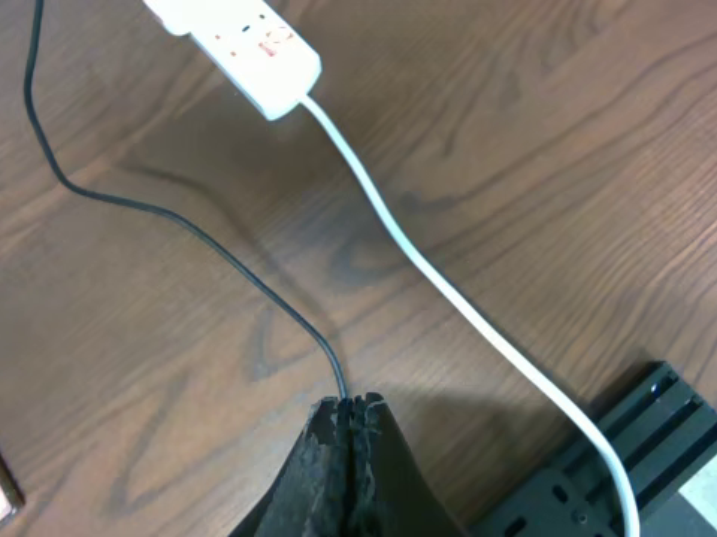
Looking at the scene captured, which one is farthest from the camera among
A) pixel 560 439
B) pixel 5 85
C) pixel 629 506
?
pixel 5 85

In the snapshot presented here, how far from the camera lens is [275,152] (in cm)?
39.4

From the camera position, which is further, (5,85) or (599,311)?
(5,85)

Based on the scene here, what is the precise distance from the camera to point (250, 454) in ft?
1.13

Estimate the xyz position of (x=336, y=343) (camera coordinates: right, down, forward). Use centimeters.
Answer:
(-1.6, 5.5, 35.7)

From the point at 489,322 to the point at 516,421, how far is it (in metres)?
0.07

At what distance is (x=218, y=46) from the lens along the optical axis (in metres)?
0.39

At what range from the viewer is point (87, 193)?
398mm

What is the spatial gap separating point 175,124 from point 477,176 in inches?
10.02

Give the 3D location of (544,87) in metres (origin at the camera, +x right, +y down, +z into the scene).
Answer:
(0.149, -0.145, 0.390)

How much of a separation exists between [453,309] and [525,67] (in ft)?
0.68

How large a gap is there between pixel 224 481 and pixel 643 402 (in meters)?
0.29

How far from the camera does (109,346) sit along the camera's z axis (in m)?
0.37

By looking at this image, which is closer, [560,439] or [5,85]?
[560,439]

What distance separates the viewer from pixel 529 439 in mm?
334

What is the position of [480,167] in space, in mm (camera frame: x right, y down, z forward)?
(94, -78, 378)

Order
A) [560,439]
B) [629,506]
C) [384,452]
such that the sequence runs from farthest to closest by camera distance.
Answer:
[560,439], [629,506], [384,452]

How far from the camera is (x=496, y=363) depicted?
1.135ft

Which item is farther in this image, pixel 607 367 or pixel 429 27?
pixel 429 27

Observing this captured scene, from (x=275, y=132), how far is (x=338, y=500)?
37.0 cm

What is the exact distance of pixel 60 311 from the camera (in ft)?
1.24

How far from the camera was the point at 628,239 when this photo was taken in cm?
35.9

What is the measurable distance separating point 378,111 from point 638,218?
214 millimetres
